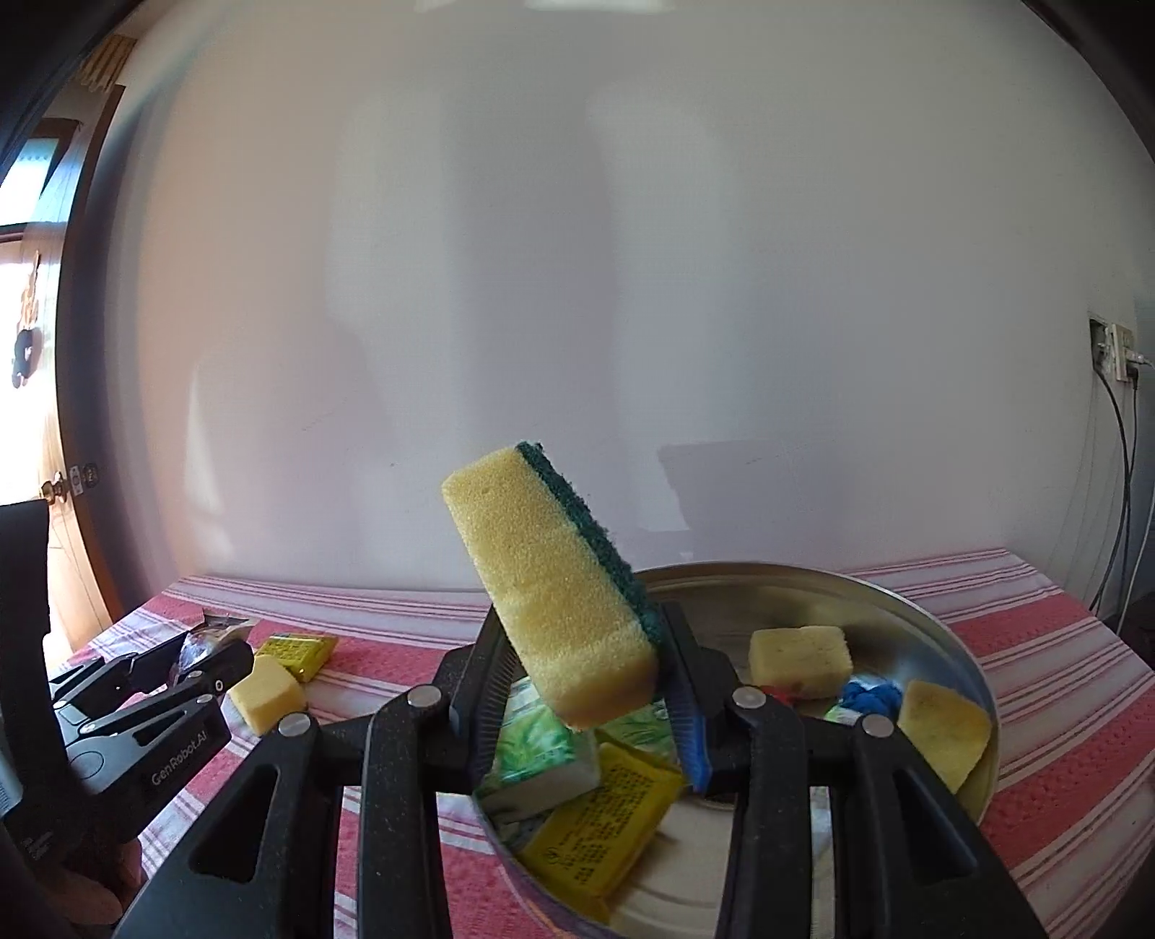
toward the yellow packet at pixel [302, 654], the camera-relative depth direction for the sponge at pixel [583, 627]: farther
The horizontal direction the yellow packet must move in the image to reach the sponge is right.
